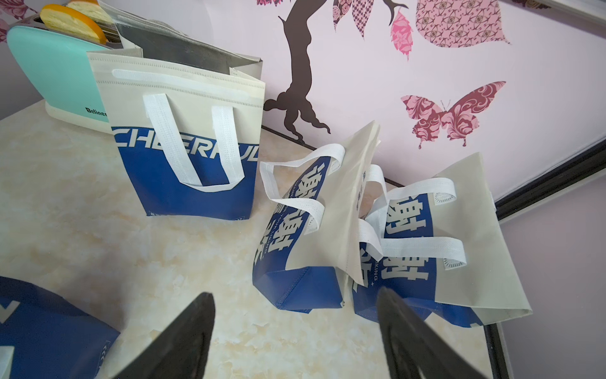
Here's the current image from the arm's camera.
jaw tip to the takeout bag at <186, 113> distance:
27 cm
the white handle strap at <156, 101> sideways correction:
left by 18 cm
tool tip to the white handle strap at <156, 101> along axis:
21 cm
up/down move to align with the white handle strap at <156, 101> (tool frame):
up by 5 cm
